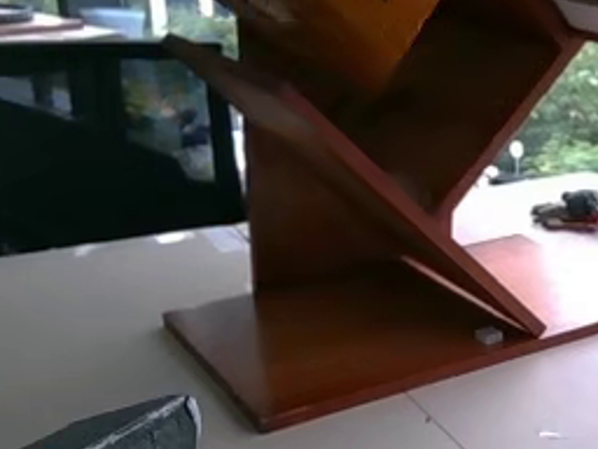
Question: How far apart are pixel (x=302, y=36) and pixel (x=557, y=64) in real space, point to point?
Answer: about 6.1 inches

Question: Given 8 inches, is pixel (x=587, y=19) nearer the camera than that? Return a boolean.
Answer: false

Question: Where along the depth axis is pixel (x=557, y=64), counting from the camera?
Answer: about 19.2 inches

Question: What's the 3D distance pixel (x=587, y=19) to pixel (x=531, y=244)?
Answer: about 11.4 inches

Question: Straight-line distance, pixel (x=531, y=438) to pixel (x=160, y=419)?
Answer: about 15.5 inches

